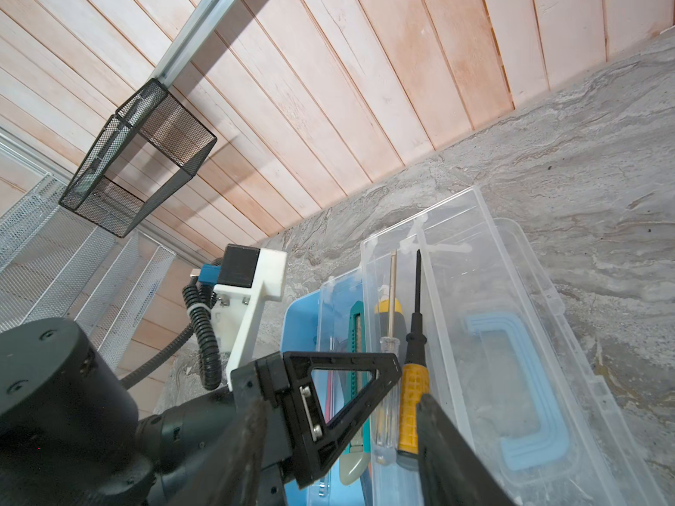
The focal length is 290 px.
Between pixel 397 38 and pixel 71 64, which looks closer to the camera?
pixel 397 38

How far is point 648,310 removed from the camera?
0.247m

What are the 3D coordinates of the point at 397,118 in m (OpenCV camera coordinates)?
(0.108, -0.232, 0.526)

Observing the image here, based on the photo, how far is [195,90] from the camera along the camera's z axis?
1.781 feet

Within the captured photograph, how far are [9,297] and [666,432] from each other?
3.267 ft

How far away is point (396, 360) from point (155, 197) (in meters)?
0.619

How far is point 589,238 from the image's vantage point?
301 millimetres

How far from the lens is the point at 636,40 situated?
15.64 inches

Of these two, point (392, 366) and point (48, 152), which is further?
point (48, 152)

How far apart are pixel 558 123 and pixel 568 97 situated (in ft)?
0.153

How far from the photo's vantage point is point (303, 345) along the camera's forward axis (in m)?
0.439

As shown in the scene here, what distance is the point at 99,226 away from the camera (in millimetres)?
648

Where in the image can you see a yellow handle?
[410,396]

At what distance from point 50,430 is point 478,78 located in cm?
58.4

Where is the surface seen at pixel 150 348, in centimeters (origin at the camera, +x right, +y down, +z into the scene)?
(-51.5, 24.5, 79.2)

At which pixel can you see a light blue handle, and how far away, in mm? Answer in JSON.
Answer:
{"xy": [544, 396], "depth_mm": 261}

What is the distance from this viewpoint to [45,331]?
0.129 meters

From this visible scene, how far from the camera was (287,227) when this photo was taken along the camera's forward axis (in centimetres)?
78.6

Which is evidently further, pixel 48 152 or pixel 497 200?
pixel 48 152
